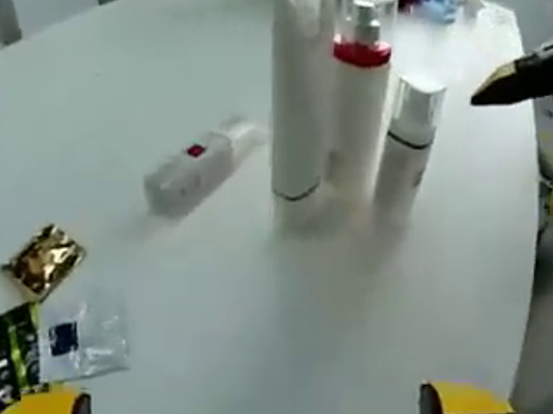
<question>What's the distance to the toppled bottle seen at (197, 167) from the camera position (millimeters)?</question>
<answer>297 millimetres</answer>
<question>Could you tell me the width of the toppled bottle seen at (197, 167) (millimeters)?</question>
<answer>43 millimetres</answer>
